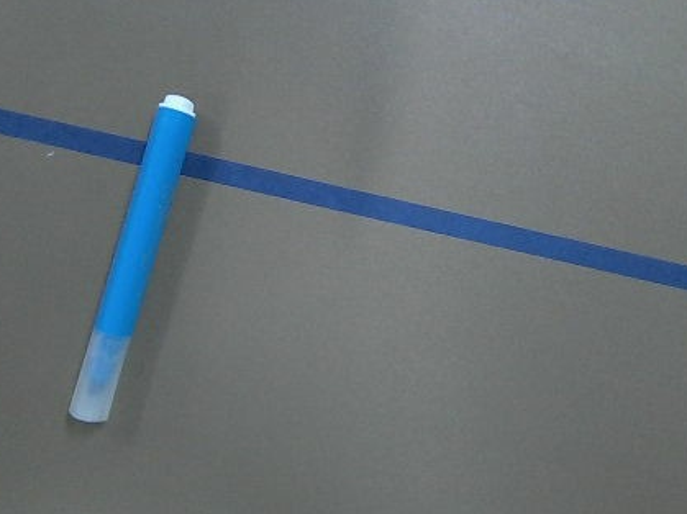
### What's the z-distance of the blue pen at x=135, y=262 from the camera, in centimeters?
About 29.6cm

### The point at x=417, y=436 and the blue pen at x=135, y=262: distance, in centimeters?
About 13.6cm

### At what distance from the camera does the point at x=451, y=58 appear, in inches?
About 12.4in

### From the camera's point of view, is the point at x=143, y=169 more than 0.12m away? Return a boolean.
True

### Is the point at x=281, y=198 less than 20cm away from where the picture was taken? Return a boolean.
False

